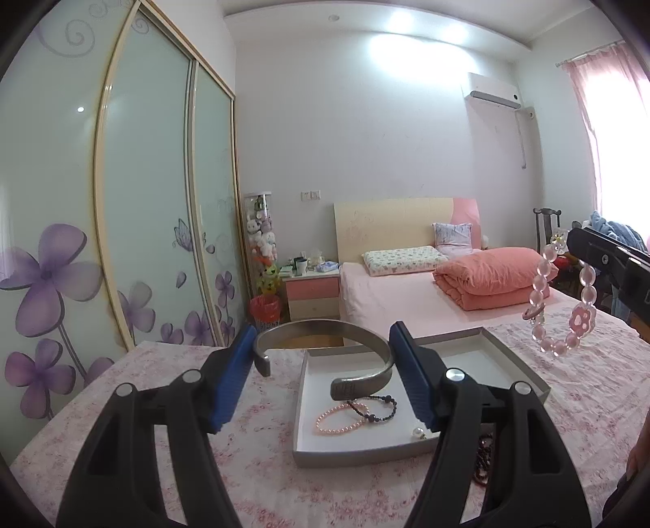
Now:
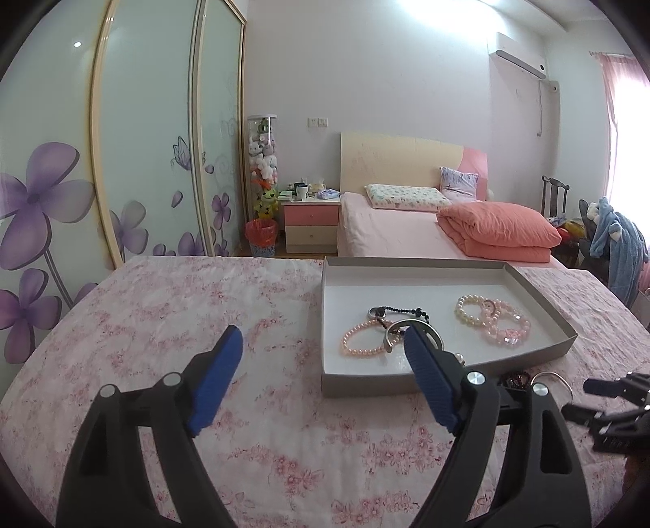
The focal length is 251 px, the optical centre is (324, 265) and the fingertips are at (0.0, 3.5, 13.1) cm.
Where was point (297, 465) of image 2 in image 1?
[275, 516]
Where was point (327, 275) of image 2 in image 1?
[309, 365]
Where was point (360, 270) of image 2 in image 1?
[339, 358]
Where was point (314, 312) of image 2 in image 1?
[295, 399]
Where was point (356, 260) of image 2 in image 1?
[336, 350]
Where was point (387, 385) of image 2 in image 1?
[352, 459]
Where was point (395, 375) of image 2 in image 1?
[358, 451]
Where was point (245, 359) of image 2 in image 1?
[239, 437]
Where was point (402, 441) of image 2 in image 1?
[361, 501]
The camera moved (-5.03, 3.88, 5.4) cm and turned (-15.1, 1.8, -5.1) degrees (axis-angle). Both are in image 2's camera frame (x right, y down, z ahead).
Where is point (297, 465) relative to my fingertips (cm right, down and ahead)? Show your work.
Match in image 1: (275, 516)
Lens distortion: too large to triangulate
Estimated depth ≈ 13.7 cm
Right of the camera ≈ -1.9 cm
Down from the camera ≈ 14.5 cm
From the fingertips = (right, down, depth) - fingertips = (-1.9, 14.5, 13.7) - (0.0, 3.5, 13.1) = (-1.9, 11.0, 0.6) cm
If I closed now, would that point be between the fingertips? no
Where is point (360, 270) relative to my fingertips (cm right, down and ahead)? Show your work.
Match in image 1: (339, 358)
Lens distortion: small
Without the rotation = (339, 358) rotated by (15.1, -1.8, 5.1) degrees = (325, 289)
Parallax in x = 325 - 360 = -35 px
Pixels from centre = 325 - 324 = 1 px
Depth = (focal length * move right - pixels from centre * move ahead) / parallax = (251 * (-5.03) - 1 * 5.4) / (-35) = (-1262.53 - 5.4) / (-35) = -1267.93 / (-35) = 36.2 cm
Right of the camera = (x - centre x) * depth / focal length = (360 - 324) * 36.2 / 251 = 5.2 cm
Down from the camera = (y - centre y) * depth / focal length = (270 - 265) * 36.2 / 251 = 0.7 cm
From the fingertips = (right, down, depth) - fingertips = (5.2, 0.7, 36.2) - (0.0, 3.5, 13.1) = (5.2, -2.8, 23.1) cm
If I closed now, would that point be between the fingertips? no
